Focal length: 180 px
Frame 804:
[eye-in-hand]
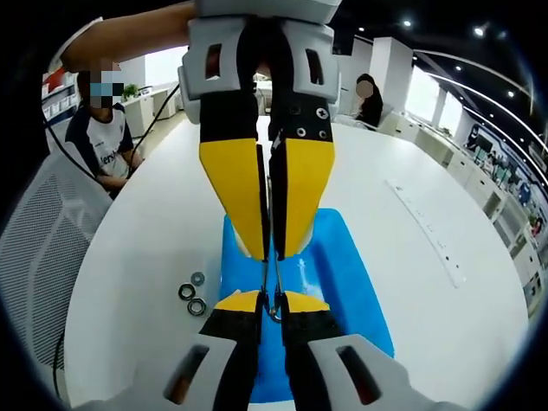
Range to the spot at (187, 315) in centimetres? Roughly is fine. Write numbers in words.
fourteen centimetres

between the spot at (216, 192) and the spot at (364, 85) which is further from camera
the spot at (364, 85)

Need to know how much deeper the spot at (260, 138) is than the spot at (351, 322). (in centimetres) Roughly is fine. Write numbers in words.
thirty-three centimetres

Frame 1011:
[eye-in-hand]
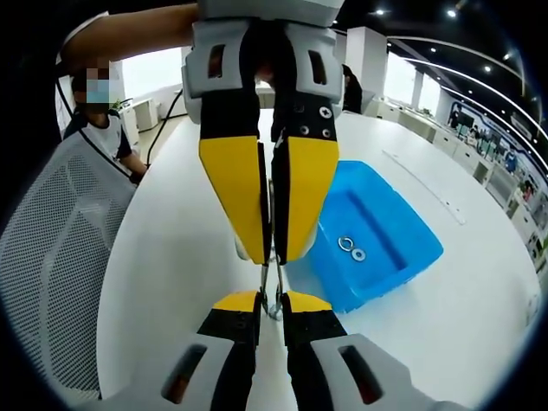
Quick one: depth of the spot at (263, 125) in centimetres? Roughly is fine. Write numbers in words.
forty-nine centimetres

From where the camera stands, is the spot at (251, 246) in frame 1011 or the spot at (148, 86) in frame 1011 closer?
the spot at (251, 246) in frame 1011

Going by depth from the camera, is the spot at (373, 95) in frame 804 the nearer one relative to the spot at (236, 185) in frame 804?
no

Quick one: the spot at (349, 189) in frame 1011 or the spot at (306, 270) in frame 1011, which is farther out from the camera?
the spot at (349, 189) in frame 1011

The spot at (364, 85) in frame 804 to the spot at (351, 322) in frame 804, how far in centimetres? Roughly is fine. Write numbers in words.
two hundred twenty-one centimetres

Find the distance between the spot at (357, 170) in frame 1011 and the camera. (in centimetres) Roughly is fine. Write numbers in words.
twenty-three centimetres

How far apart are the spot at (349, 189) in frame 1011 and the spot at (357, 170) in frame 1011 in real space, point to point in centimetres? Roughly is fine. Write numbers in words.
three centimetres

